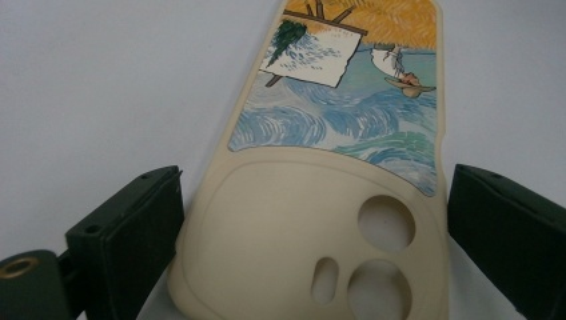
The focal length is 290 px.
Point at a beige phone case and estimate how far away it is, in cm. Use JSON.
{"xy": [311, 243], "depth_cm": 8.7}
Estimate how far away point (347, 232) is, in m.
0.09
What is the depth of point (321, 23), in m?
0.14
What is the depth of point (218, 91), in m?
0.13
